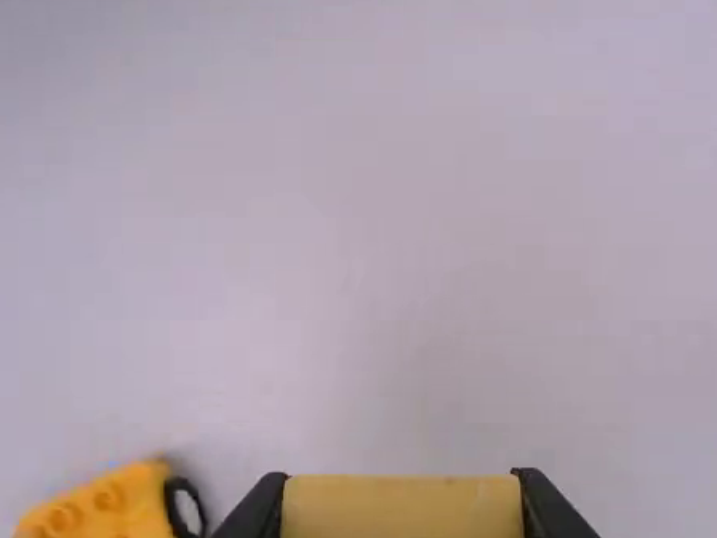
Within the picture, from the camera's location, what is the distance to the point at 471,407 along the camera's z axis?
0.239m

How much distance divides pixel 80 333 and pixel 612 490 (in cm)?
21.4

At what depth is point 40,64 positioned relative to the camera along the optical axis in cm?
26.5

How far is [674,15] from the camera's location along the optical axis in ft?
0.841

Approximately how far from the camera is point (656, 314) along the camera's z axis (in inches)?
9.47

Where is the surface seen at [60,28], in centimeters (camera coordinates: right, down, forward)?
(-12.2, -9.9, 26.6)

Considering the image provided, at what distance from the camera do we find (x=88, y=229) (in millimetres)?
255

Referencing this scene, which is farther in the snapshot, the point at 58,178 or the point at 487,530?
the point at 58,178

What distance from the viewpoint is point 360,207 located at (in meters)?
0.251

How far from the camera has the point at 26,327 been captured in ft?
0.824

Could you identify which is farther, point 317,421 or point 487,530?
point 317,421

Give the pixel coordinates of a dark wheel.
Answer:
(188,514)

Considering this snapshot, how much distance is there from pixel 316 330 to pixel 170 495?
0.253ft

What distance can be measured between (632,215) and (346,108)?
0.406 ft

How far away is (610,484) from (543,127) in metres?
0.144

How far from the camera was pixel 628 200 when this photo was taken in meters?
0.247

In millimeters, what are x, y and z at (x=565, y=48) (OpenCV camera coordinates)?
(86, -92, 256)
